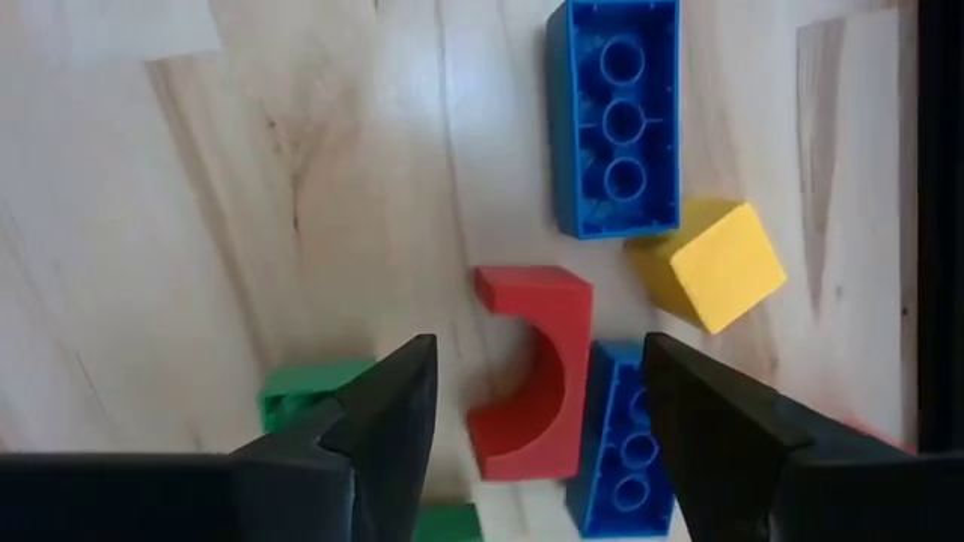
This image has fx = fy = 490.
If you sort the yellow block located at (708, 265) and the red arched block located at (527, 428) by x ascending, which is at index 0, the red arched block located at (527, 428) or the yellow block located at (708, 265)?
the red arched block
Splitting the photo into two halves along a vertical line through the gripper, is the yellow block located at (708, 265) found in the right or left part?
right
